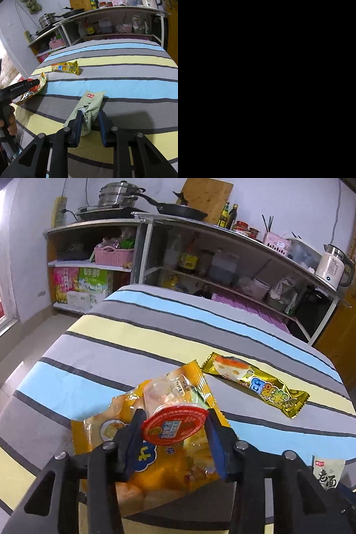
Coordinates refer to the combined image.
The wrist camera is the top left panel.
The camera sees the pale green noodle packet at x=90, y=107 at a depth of 12.2 cm.
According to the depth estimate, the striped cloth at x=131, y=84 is 14.6 cm from the camera.
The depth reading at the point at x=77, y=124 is 8.6 cm.
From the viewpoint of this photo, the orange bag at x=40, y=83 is 23.2 cm away.
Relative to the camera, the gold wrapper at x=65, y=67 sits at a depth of 22.6 cm.
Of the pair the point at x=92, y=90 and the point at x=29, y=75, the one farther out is the point at x=29, y=75.
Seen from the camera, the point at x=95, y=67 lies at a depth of 21.5 cm.
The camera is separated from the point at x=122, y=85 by 15.2 cm.
